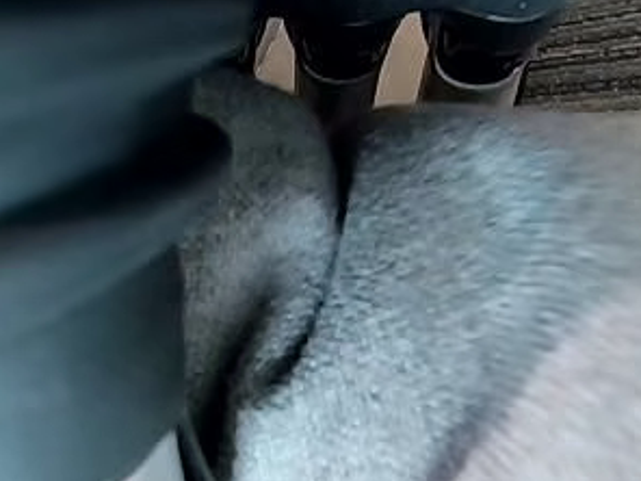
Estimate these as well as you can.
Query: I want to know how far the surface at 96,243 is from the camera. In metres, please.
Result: 0.059 metres
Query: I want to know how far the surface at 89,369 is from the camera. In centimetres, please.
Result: 6.6 centimetres
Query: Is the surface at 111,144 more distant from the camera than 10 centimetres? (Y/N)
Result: N
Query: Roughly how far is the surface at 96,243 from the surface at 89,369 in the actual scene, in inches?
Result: 0.6 inches
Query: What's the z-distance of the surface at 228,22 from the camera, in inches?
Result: 2.6 inches
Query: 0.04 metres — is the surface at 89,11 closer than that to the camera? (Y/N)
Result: N
